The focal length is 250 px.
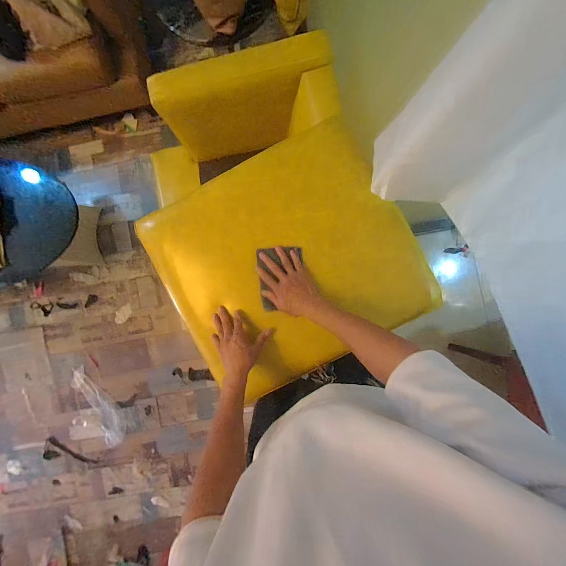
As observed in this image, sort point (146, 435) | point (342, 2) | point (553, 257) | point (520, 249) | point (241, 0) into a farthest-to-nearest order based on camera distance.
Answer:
point (146, 435), point (241, 0), point (342, 2), point (520, 249), point (553, 257)

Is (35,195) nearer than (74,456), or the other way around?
(35,195)

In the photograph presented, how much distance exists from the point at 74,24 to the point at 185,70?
72.9 cm

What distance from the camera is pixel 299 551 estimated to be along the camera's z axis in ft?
0.72

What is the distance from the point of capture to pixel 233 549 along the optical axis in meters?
0.26

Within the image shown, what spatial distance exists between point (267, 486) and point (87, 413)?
1.76m

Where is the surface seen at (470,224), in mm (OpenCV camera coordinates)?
(406, -127, 553)

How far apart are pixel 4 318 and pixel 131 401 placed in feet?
2.96

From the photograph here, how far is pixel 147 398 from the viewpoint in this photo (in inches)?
58.91

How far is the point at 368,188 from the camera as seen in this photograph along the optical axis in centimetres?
62.3

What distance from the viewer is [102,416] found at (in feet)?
5.02

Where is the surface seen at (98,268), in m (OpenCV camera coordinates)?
(-1.112, -0.088, 1.536)

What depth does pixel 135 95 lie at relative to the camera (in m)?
1.49

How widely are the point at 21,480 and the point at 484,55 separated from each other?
2787 millimetres

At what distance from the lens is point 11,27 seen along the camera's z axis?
3.818ft

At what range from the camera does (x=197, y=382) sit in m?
1.52

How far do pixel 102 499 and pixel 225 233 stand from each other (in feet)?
6.36

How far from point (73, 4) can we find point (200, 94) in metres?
0.77

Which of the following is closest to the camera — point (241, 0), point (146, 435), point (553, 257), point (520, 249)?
point (553, 257)

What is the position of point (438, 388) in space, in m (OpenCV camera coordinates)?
(0.178, 0.121, 0.291)

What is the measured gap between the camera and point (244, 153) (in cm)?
115.5

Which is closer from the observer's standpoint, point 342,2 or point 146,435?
point 342,2

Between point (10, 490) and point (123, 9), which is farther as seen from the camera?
point (10, 490)
